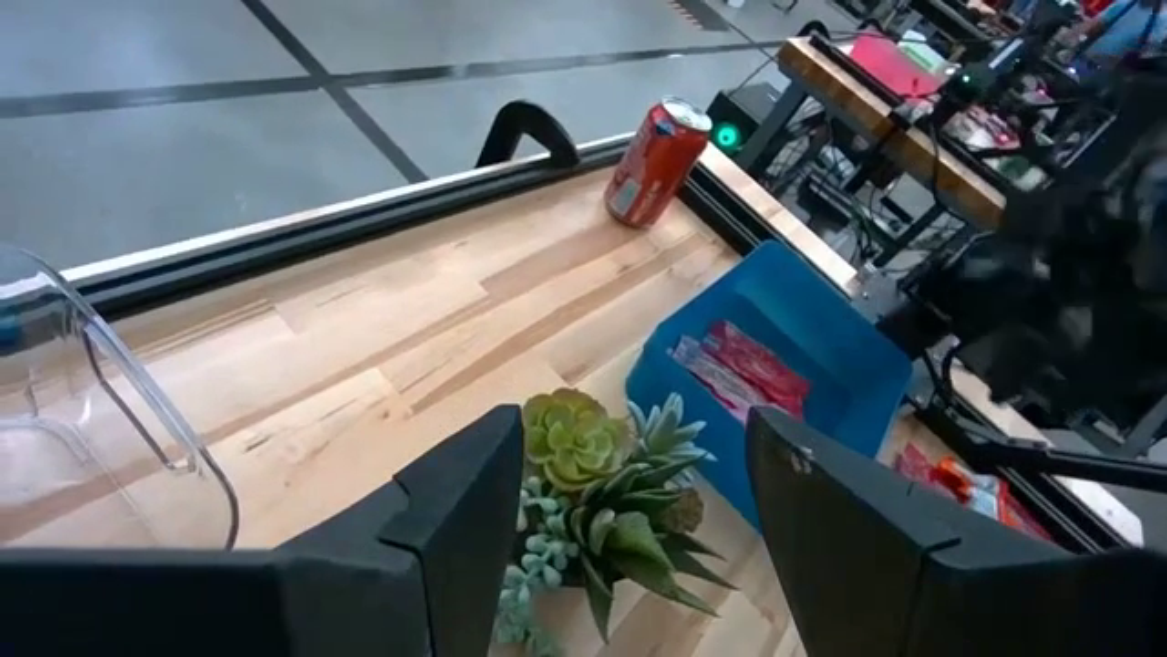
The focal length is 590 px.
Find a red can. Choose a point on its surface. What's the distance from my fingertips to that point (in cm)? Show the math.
Where the fingertips would meet: at (642, 437), depth ≈ 11.0 cm
Red can: at (670, 139), depth ≈ 55.2 cm
Ahead = object depth - fingertip depth = 55.2 - 11.0 = 44.2 cm
Right of the fingertips ≈ 6.7 cm
Down from the fingertips ≈ -20.0 cm
Total distance = √(ahead² + right² + down²) = √(44.2² + 6.7² + (-20.0)²) = 49.0 cm
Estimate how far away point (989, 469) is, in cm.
60.7
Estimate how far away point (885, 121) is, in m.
1.45
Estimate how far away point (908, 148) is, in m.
1.46
